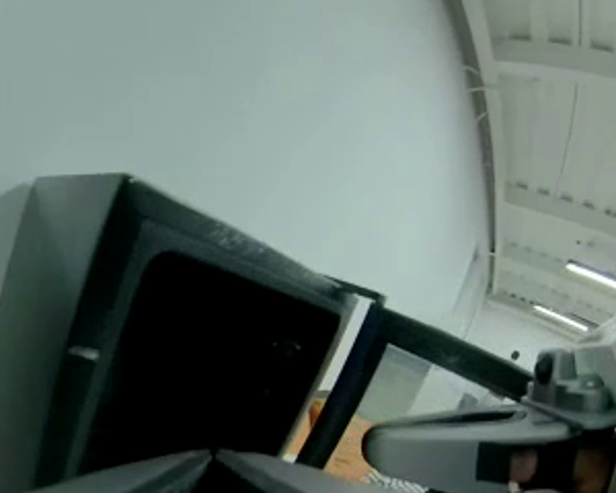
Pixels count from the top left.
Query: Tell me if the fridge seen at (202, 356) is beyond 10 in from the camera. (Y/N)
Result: Y
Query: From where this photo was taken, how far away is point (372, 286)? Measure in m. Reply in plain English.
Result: In this image, the depth of point (372, 286) is roughly 1.428 m.
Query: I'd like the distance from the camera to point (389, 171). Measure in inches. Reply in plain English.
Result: The camera sees point (389, 171) at a depth of 50.9 in.
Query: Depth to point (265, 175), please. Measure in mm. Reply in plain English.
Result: Looking through the camera, point (265, 175) is about 751 mm away.
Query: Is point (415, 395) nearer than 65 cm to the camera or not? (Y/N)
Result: Y
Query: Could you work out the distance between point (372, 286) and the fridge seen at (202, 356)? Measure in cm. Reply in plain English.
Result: A straight line from point (372, 286) to the fridge seen at (202, 356) would be 106.6 cm long.
